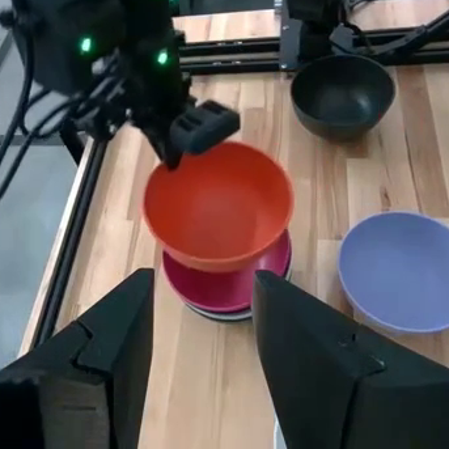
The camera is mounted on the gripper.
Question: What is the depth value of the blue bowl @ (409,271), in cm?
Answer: Around 53.0 cm.

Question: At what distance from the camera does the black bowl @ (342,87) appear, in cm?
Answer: Around 69.4 cm.

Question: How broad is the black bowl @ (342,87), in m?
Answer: Around 0.146 m.

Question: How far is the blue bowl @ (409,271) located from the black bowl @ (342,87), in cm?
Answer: Around 32.7 cm.

